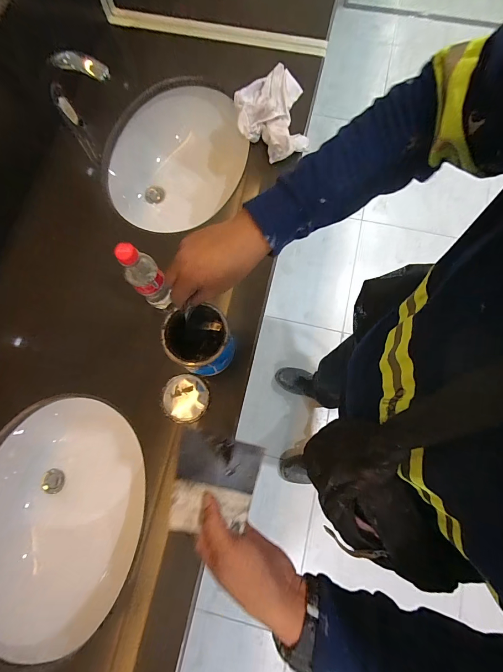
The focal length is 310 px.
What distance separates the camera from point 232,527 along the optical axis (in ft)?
1.108

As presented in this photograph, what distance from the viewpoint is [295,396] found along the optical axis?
1.398 m

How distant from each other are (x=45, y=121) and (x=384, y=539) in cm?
97.3

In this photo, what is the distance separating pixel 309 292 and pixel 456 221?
2.424ft

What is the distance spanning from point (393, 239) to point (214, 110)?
1045mm

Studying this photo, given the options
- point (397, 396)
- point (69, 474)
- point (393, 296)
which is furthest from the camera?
point (69, 474)

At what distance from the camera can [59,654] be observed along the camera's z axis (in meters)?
0.522

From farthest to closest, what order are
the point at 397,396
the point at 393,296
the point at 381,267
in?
the point at 381,267, the point at 393,296, the point at 397,396

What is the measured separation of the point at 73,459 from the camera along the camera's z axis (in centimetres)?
76.2

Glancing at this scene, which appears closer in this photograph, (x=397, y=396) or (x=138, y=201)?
(x=397, y=396)

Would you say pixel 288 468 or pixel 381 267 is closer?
pixel 288 468

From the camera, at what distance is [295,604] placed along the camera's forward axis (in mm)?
285

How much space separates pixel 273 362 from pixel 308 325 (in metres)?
0.249

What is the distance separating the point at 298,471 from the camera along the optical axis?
4.105 ft

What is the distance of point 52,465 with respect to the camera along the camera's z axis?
749 millimetres

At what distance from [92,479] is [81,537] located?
0.117 m

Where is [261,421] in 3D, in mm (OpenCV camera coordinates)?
(45, 372, 1354)

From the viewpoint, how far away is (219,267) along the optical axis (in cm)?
35.0

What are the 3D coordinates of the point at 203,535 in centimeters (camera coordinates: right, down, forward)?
(-4.9, 20.6, 32.1)

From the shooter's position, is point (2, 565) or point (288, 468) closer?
point (2, 565)

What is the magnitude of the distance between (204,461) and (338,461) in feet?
0.489

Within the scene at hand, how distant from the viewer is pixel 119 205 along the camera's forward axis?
2.926 feet

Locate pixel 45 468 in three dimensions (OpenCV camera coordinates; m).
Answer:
(-0.494, 0.317, 0.746)
